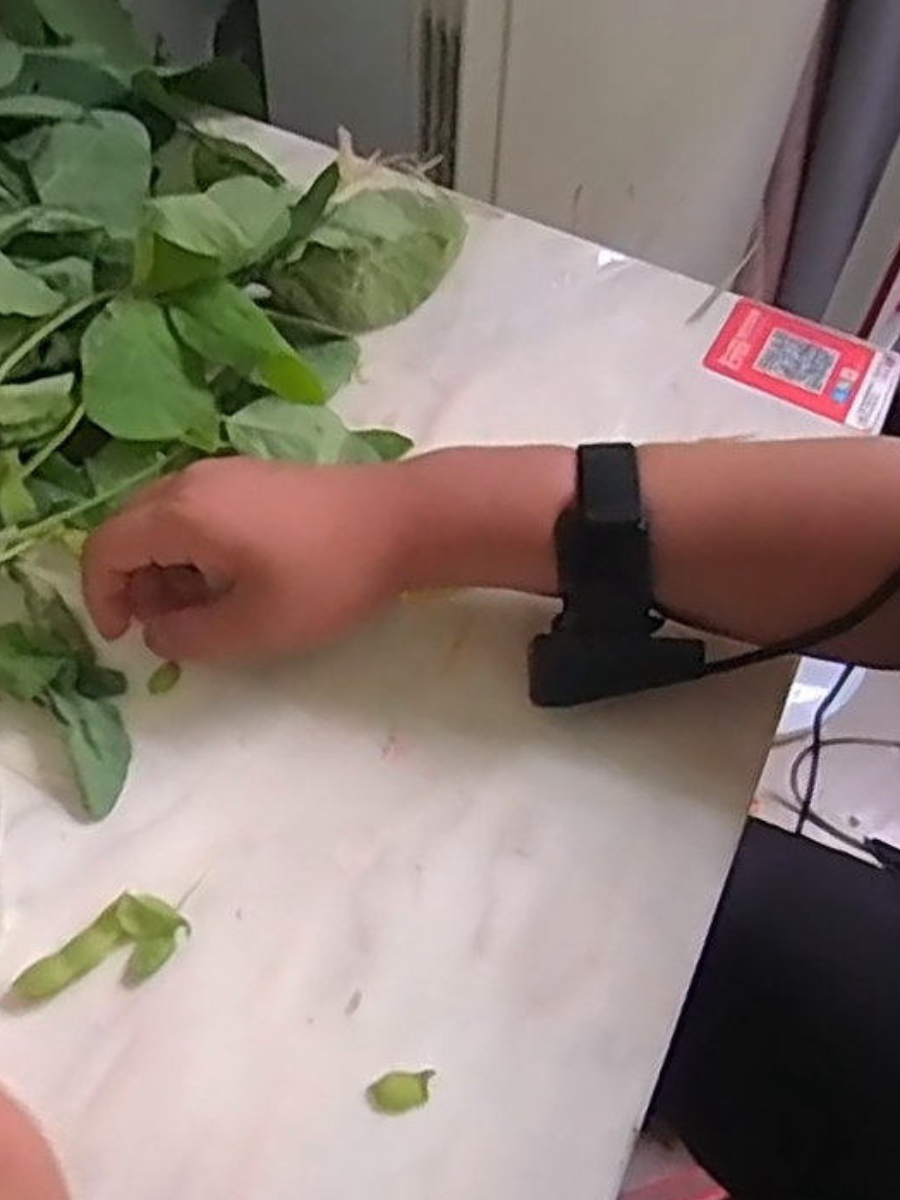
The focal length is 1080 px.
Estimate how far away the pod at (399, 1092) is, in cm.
36.7
